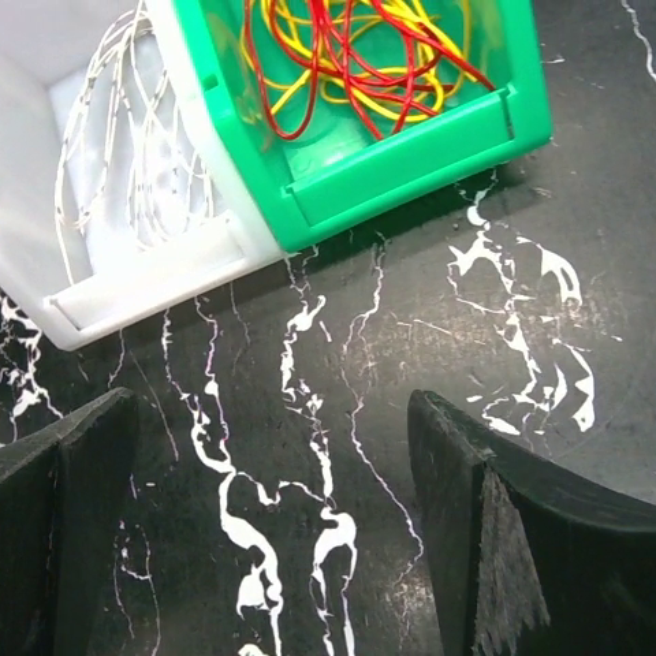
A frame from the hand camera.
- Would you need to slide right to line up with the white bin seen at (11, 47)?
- No
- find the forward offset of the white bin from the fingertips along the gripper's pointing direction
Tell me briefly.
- 239 mm in the pointing direction.
